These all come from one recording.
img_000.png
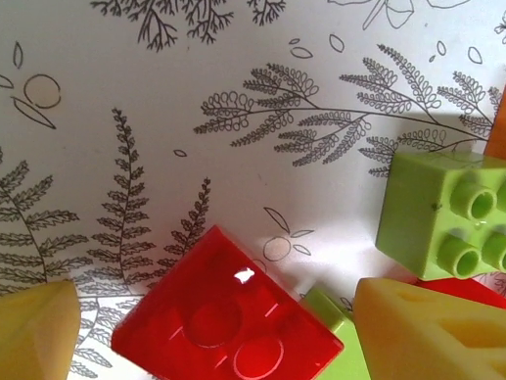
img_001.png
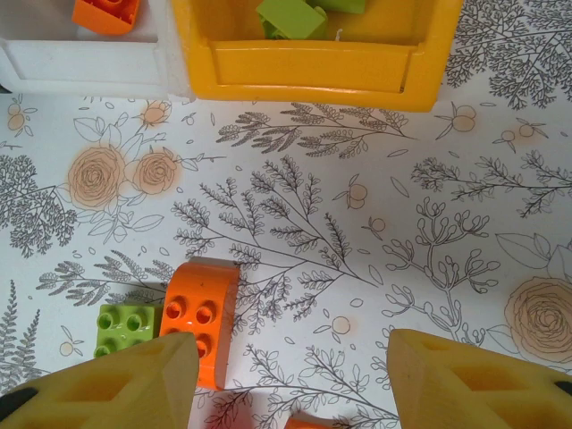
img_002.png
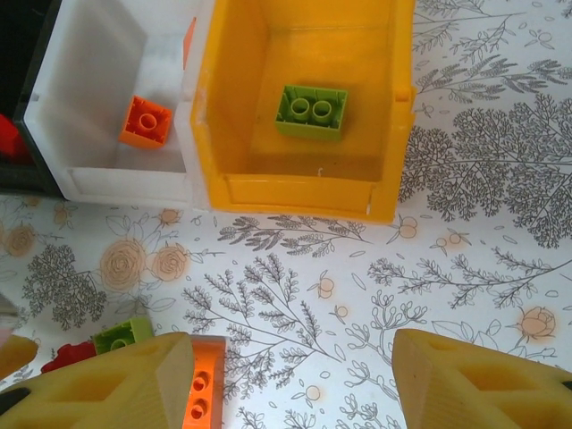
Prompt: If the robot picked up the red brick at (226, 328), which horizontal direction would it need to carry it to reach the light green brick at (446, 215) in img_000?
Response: right

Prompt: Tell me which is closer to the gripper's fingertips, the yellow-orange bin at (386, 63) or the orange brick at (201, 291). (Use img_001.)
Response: orange brick

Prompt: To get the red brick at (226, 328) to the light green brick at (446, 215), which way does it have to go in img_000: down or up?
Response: up

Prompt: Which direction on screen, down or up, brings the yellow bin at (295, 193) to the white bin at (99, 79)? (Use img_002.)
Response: up

